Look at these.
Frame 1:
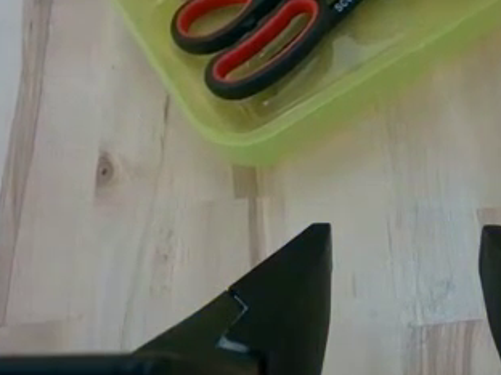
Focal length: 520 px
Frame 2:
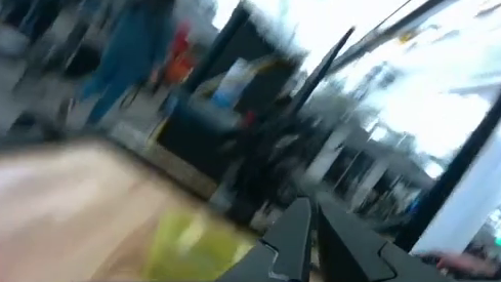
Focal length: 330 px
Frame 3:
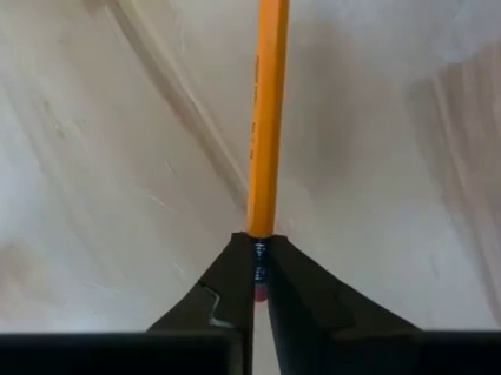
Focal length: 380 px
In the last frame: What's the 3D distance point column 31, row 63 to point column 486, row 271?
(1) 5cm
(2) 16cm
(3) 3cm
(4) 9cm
2

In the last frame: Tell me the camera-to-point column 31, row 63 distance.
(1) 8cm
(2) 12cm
2

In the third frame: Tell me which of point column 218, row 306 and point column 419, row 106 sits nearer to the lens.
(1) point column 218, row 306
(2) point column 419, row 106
1

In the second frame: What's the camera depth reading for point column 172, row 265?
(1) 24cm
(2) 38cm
2

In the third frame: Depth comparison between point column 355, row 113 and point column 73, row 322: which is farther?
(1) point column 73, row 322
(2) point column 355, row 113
1

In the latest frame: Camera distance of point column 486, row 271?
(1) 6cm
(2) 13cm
2

